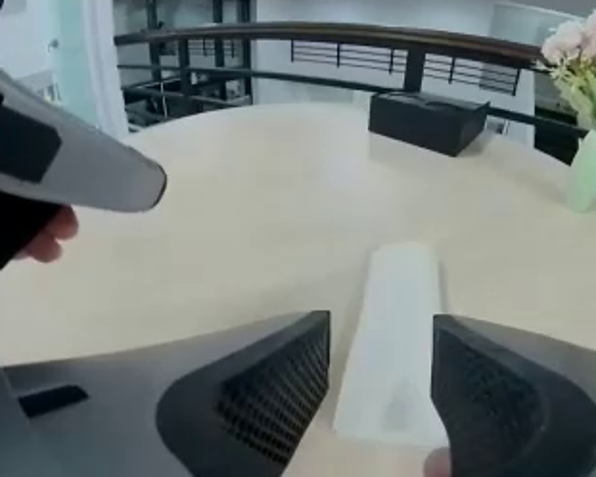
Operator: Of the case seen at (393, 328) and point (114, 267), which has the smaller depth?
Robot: The case seen at (393, 328)
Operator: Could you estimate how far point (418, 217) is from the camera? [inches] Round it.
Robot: 13 in
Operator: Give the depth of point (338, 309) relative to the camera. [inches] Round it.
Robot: 9 in
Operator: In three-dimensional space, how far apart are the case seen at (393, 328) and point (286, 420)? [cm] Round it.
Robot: 12 cm
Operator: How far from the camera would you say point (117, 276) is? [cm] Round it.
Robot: 28 cm
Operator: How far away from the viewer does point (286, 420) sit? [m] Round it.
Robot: 0.10 m
